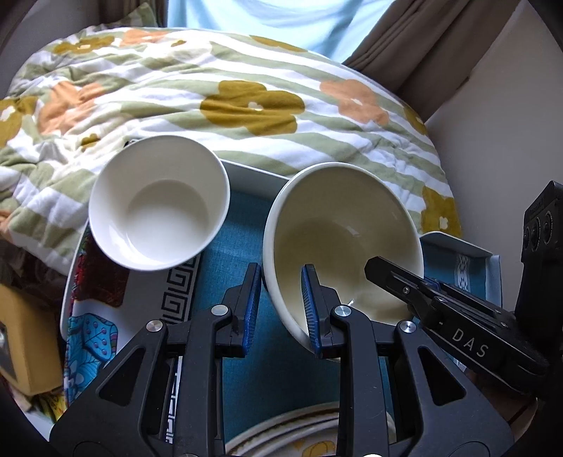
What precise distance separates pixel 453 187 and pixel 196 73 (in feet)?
3.62

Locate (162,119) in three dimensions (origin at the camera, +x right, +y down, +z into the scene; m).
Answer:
(-0.270, -0.219, 0.403)

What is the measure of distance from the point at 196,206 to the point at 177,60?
64.4cm

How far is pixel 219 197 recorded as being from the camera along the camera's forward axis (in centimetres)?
14.9

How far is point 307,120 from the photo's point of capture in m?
0.54

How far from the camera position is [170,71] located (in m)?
0.48

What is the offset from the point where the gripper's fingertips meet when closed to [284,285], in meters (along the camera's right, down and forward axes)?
(0.003, 0.009, 0.000)

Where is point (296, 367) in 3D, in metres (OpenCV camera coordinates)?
(0.014, 0.132, 0.154)

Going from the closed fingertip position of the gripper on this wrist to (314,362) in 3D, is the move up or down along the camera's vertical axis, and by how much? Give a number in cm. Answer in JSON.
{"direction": "down", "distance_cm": 9.8}

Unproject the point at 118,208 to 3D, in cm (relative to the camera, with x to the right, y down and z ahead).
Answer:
(-13.0, -0.6, 13.8)

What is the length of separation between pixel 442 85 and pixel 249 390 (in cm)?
134.1

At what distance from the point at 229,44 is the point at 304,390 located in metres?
0.93

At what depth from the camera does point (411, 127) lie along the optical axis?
729 mm

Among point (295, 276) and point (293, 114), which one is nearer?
point (295, 276)

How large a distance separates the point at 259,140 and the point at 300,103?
23.1cm

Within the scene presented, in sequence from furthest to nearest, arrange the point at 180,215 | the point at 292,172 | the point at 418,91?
the point at 418,91, the point at 292,172, the point at 180,215

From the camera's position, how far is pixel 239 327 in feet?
0.23

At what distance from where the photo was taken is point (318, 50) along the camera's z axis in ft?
3.06

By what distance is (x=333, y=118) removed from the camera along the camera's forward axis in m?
0.58

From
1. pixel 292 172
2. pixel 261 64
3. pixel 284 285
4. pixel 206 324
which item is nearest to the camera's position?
pixel 206 324

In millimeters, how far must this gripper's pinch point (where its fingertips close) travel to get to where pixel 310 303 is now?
48

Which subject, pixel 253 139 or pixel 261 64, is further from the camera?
pixel 261 64

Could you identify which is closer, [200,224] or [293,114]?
[200,224]

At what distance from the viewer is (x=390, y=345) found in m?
0.06

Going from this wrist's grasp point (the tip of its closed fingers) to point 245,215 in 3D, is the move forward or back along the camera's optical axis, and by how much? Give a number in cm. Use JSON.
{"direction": "forward", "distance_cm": 6.1}

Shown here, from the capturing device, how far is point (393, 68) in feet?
2.60

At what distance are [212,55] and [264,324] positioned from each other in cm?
77.3
